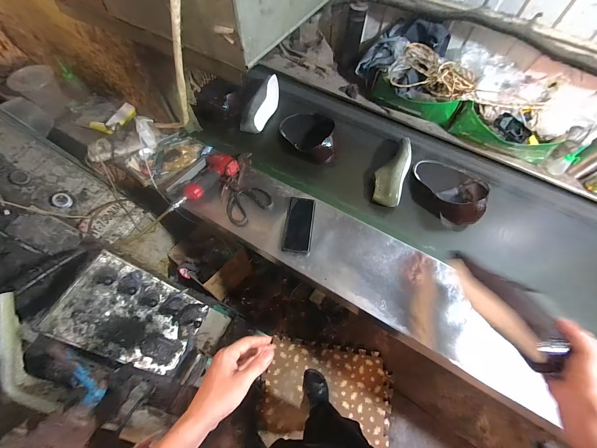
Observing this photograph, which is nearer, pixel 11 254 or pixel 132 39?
pixel 132 39

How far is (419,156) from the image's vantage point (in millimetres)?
971

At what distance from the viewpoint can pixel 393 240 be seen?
2.375 feet

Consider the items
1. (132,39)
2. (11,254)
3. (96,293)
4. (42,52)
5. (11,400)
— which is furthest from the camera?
(42,52)

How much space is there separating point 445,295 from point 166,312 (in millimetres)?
798

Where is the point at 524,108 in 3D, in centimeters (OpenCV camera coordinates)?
(71.7, -36.5, 81.7)

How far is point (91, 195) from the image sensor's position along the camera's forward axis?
0.967 meters

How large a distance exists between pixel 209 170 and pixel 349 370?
3.725 feet

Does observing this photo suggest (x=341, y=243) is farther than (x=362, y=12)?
No

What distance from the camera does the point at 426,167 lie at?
2.861 feet

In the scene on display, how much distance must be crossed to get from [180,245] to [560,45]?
5.344 feet

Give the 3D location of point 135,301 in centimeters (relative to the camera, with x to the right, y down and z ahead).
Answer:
(-47.4, 22.4, 74.8)

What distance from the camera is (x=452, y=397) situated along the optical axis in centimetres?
120.3

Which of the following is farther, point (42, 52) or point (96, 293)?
point (42, 52)

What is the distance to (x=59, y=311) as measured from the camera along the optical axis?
671 millimetres

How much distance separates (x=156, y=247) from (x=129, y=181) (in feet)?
1.107

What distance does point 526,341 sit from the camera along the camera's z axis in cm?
45.4

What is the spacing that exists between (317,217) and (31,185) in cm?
103.3

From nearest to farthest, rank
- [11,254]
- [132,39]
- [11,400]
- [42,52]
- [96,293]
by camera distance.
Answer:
[11,400] < [132,39] < [96,293] < [11,254] < [42,52]

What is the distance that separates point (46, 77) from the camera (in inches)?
43.54

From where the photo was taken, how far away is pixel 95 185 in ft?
3.186

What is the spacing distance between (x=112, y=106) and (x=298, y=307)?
4.234 ft

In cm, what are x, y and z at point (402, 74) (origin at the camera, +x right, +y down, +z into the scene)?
(35.1, -50.4, 86.8)
